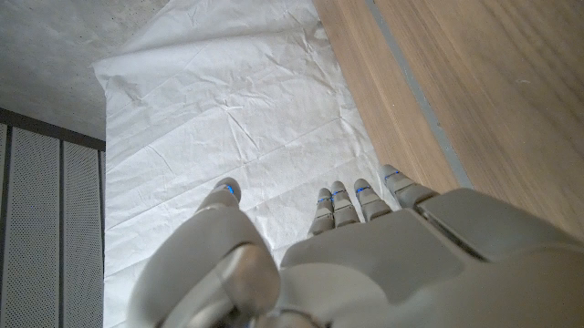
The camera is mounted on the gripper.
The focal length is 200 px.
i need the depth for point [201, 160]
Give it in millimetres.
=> 600 mm
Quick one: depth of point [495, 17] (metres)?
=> 0.131 m
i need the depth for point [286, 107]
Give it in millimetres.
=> 575 mm
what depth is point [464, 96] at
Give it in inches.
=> 7.0 in
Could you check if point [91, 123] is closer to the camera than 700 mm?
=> no
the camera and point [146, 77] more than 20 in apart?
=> yes
